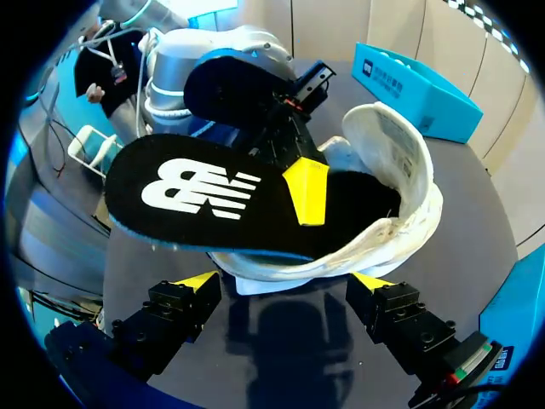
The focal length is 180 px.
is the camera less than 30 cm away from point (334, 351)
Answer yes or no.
Yes.

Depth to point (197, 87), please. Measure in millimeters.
100 mm.

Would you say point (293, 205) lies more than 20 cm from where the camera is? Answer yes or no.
No.

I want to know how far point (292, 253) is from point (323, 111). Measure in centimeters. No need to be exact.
36 cm.

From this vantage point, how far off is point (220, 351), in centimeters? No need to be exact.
15 cm.

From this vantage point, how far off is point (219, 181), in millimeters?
79 mm.

